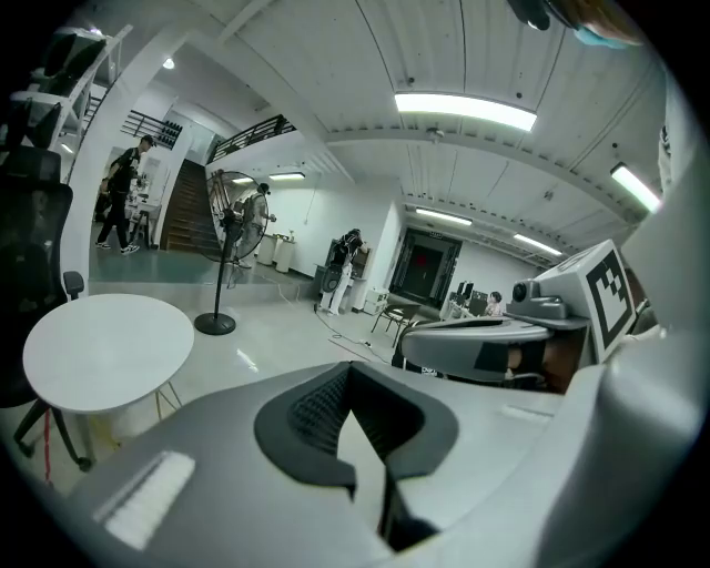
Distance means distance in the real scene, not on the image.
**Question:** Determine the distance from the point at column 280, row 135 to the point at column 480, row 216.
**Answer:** 4.44 metres

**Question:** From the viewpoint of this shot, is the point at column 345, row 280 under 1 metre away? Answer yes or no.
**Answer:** No

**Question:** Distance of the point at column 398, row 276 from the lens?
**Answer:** 5.49 metres

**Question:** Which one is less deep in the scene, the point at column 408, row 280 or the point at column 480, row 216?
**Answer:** The point at column 480, row 216

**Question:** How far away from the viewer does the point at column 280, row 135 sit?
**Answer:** 2.44 metres

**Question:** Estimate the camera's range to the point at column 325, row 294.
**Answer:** 2.74 metres

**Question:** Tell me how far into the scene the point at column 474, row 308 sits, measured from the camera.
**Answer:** 2.15 metres

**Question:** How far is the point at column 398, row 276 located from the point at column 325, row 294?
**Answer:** 3.43 metres

